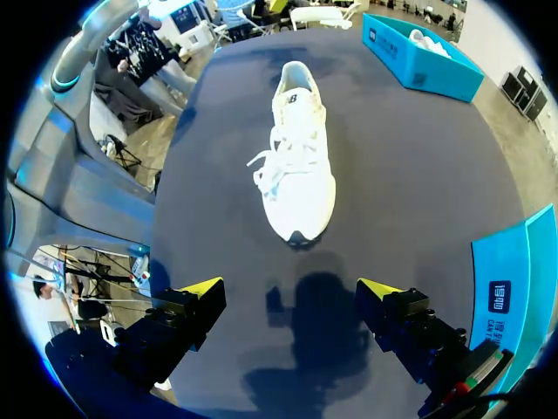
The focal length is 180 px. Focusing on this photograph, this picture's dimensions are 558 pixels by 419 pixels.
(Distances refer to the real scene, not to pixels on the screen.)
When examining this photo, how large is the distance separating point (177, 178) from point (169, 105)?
58.86 inches

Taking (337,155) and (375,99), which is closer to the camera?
(337,155)

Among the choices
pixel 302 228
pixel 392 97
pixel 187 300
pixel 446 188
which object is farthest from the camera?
pixel 392 97

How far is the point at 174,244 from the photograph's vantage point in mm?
301

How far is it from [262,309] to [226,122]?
390 millimetres

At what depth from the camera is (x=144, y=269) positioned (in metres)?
0.738

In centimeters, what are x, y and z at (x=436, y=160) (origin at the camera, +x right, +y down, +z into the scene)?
(28.6, -10.7, 26.6)

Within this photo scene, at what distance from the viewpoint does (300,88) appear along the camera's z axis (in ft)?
0.865

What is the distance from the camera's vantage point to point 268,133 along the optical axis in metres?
0.335

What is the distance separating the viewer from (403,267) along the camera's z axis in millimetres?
231

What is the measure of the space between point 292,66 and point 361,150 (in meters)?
0.196

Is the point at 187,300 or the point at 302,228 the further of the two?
the point at 302,228

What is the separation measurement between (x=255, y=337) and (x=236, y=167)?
29.6 cm

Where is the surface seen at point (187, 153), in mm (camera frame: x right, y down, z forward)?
(-244, -144, 363)

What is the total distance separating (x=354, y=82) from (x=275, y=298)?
0.499m

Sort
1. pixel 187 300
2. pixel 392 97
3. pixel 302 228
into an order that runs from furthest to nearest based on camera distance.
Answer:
pixel 392 97 → pixel 302 228 → pixel 187 300

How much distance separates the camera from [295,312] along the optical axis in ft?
0.786

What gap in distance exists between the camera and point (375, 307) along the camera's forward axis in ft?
0.260

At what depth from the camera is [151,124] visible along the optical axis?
5.794 feet

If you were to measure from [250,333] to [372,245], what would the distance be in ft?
0.757

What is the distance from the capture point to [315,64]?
1.304 ft

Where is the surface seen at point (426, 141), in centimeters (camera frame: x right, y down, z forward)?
(27.9, -15.0, 28.0)
